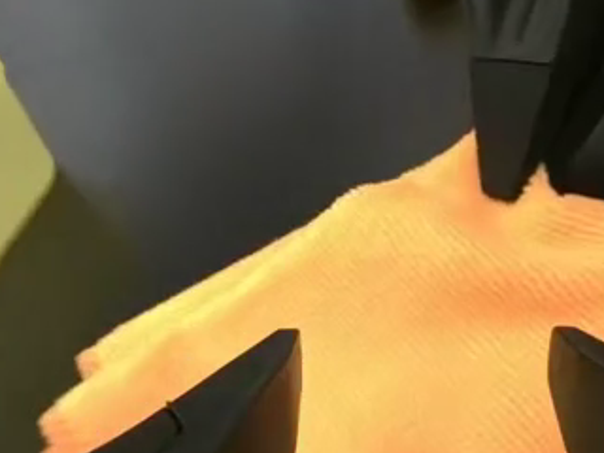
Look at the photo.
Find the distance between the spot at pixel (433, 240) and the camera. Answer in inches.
6.0
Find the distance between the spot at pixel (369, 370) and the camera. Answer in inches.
5.7
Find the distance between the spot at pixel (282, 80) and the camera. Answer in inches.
11.1
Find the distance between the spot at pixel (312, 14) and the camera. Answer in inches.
12.2
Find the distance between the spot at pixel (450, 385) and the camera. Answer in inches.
5.4
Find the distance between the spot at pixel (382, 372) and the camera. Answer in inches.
5.6
